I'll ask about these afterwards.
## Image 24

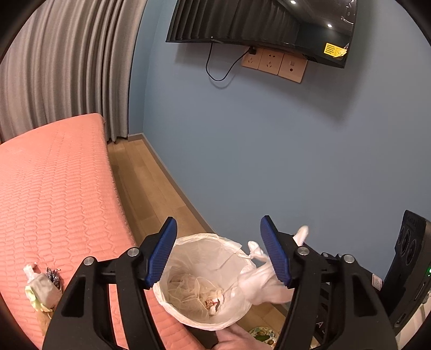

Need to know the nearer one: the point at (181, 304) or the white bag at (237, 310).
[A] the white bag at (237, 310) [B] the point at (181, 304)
A
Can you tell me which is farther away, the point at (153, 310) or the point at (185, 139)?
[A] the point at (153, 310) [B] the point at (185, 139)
B
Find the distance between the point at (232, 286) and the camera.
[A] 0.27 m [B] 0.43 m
B
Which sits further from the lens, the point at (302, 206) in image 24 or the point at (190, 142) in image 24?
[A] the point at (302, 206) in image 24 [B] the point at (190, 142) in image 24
B
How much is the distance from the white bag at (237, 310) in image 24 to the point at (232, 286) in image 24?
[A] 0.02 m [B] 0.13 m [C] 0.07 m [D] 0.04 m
B
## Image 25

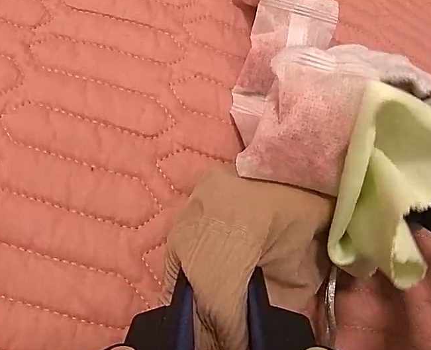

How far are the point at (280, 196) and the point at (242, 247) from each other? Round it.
0.03 m.
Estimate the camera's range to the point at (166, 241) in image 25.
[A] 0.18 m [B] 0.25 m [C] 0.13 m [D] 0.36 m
C
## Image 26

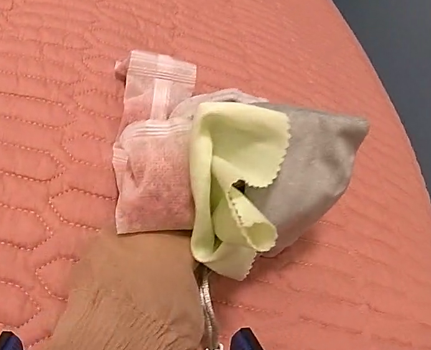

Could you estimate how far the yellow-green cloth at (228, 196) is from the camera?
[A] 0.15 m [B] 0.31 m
A
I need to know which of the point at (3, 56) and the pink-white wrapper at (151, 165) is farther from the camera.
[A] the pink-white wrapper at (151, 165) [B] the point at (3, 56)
B
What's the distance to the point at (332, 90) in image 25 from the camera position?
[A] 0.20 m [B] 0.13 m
B
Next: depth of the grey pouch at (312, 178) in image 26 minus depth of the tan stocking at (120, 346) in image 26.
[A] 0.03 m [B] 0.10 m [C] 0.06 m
A
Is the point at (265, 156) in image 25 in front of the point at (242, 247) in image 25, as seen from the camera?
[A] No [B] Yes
A
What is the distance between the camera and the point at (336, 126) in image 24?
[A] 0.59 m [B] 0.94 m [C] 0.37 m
C
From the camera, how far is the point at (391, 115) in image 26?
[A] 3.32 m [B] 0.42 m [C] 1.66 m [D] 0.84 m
B
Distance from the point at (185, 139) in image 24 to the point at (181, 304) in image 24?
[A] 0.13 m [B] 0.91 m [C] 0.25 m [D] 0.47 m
B
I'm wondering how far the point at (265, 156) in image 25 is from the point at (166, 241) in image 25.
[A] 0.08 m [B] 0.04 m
B
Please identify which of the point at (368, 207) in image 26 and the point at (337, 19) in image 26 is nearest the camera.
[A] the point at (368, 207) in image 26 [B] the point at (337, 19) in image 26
A
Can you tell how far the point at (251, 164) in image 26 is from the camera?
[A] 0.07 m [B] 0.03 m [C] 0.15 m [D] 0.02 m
C
